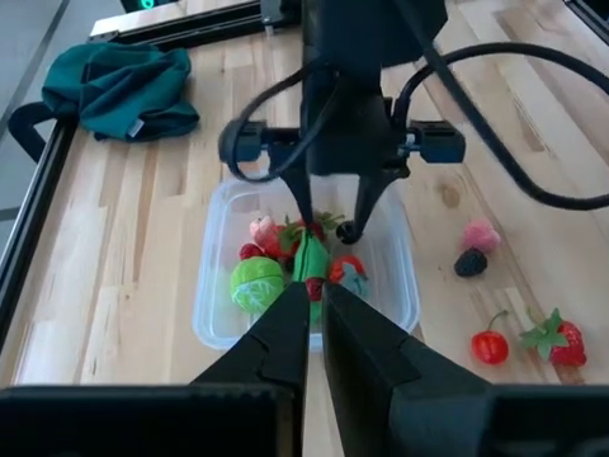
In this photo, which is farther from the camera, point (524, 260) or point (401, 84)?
point (401, 84)

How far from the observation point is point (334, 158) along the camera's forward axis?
288 millimetres

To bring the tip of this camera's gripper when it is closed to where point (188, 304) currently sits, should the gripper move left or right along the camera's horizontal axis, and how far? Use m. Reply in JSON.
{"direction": "left", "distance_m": 0.115}

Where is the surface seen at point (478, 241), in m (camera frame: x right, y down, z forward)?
(0.154, 0.012, 0.373)

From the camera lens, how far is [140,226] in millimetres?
447

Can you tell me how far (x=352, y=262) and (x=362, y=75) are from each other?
0.16 m

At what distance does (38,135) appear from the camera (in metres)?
0.59

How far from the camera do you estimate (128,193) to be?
0.48 meters

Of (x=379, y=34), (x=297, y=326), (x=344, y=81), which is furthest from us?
(x=344, y=81)

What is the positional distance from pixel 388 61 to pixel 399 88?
1.025 feet

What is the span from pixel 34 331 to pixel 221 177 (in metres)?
0.25

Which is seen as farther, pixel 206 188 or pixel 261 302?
pixel 206 188

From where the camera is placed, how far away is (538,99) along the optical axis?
19.31 inches

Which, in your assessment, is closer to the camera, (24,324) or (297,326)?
(297,326)

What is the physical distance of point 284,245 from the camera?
1.248 feet

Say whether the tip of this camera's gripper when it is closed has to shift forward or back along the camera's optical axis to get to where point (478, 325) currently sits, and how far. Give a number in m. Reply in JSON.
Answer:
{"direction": "forward", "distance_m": 0.229}

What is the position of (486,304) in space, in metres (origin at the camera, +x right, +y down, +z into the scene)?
(0.150, 0.063, 0.347)

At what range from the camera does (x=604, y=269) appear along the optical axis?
352 millimetres

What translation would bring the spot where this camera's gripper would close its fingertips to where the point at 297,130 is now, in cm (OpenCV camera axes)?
(-1.0, -9.5, 20.3)

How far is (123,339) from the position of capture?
1.219ft

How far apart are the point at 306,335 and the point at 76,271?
0.42 meters

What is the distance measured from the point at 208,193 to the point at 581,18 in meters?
0.56

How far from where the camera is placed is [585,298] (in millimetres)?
340

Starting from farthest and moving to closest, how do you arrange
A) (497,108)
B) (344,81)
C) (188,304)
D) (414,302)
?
(497,108)
(188,304)
(414,302)
(344,81)

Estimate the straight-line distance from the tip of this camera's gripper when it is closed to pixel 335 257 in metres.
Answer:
0.28

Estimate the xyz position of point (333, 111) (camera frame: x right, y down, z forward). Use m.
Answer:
(0.018, -0.077, 0.271)

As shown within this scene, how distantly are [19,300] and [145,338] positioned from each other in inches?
6.44
